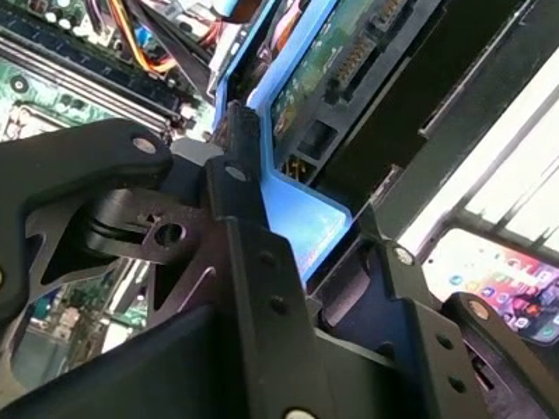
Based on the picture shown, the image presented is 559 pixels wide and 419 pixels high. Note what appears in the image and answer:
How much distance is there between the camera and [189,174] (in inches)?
4.59

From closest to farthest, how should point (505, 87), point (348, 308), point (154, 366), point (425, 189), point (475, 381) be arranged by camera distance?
1. point (154, 366)
2. point (475, 381)
3. point (348, 308)
4. point (505, 87)
5. point (425, 189)

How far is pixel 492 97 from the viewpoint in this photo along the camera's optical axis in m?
0.210

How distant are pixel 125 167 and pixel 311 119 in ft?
0.176

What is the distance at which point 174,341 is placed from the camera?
0.075 m

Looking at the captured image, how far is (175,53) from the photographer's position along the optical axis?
0.291m

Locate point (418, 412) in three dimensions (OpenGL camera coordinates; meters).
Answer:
(0.020, -0.030, -0.083)

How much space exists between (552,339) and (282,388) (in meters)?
0.512

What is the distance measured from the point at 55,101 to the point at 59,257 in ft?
0.980

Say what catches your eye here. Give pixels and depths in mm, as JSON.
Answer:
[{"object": "blue bracket", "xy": [299, 226], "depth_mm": 135}]

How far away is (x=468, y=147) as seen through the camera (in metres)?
0.221

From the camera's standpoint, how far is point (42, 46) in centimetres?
33.8

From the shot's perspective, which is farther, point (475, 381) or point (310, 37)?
point (310, 37)

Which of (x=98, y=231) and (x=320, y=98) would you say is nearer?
(x=98, y=231)

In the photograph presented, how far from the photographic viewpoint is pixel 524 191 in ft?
1.438

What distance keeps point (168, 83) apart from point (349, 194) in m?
0.239

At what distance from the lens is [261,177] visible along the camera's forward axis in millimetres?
129

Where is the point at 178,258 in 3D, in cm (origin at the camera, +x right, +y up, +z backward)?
(-2.0, -1.0, -11.0)
